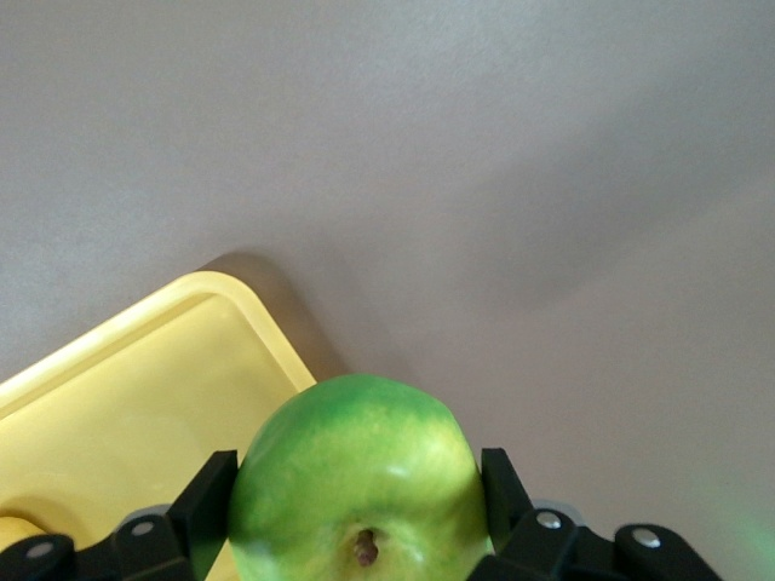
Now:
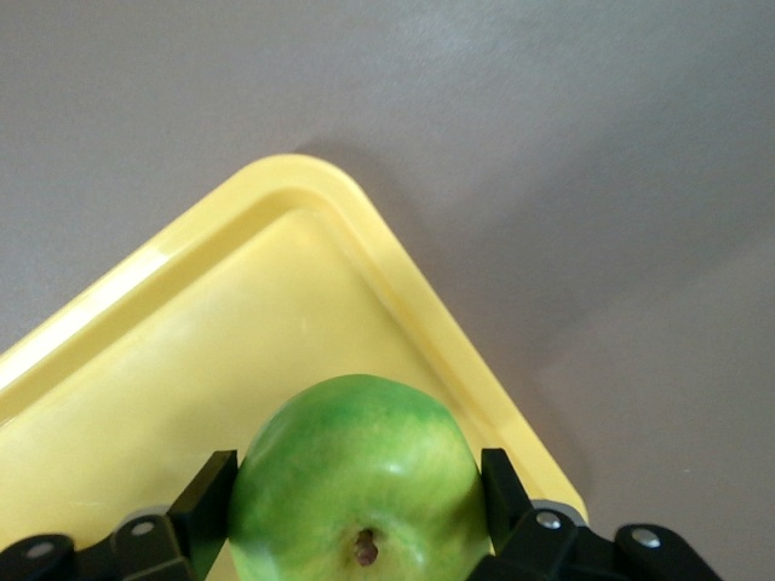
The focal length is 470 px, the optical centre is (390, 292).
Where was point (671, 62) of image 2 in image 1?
[483, 220]
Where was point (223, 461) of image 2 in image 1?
on the gripper
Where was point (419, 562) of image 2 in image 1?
moved
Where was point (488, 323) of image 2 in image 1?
hidden
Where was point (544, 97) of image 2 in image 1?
[394, 235]
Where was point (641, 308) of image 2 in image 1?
[458, 377]
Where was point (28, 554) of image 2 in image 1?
on the gripper
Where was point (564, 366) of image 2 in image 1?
hidden
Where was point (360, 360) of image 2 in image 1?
[258, 396]
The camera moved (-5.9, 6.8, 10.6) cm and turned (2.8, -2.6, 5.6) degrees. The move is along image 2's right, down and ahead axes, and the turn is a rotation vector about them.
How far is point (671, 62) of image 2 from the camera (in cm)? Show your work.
Match in image 1: (483, 220)
Lens distortion: small
Corrected for the turn = (483, 220) rotated by (-2.8, 2.6, -5.6) degrees = (498, 233)
Disparity in x = 498 − 671 = -173 px
Pixels from centre = 498 − 390 = 108 px
Depth = (focal length × move right − pixels from centre × move ahead) ÷ disparity = (470 × (-5.9) − 108 × 10.6) ÷ (-173) = (-2773 − 1144.8) ÷ (-173) = -3917.8 ÷ (-173) = 22.6 cm
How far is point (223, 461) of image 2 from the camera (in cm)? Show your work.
Match in image 1: it moves with the camera, so can't triangulate
Depth by eye ≈ 14.1 cm
